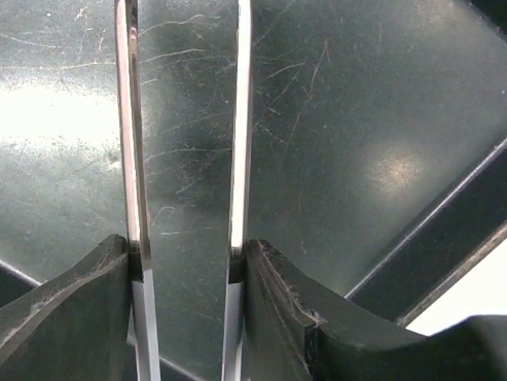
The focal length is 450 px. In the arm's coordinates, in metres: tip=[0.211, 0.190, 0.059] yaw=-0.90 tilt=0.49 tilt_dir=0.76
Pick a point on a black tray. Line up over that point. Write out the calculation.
Black tray: at (439, 63)
Going straight down, the gripper lands at: (193, 186)
Gap right in the picture: about 0.098 m
Gap up in the picture: about 0.055 m
Picture right, in the arm's axes = (cos(yaw), sin(yaw)) = (cos(-0.90), sin(-0.90)) = (0.622, -0.783)
Picture up, in the arm's axes = (-sin(yaw), cos(yaw)) = (0.783, 0.622)
Move = gap right * picture right + gap up * picture up = 0.098 * (0.622, -0.783) + 0.055 * (0.783, 0.622) = (0.104, -0.043) m
Goal = tip + move = (0.211, 0.190) + (0.104, -0.043) = (0.315, 0.147) m
Length of the move = sqrt(0.104^2 + (-0.043)^2) = 0.113 m
Lined up before moving (within 0.02 m)? 0.113 >= 0.02, so no
